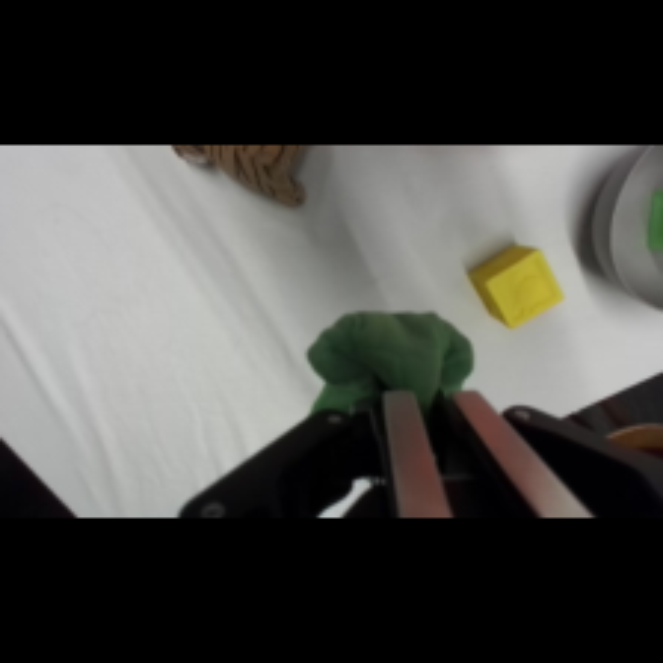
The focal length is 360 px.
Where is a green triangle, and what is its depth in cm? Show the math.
Location: (392, 359)
Opposite edges: (312, 364), (472, 357)
Size in pixels = √((472 − 312)² + (364 − 357)²) = 160 px
True size ≈ 6.7 cm
Depth = focal length × true size ÷ size in pixels = 360 × 6.7 ÷ 160 = 15.1 cm
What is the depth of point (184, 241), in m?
0.376
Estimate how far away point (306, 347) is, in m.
0.410
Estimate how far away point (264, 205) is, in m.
0.364
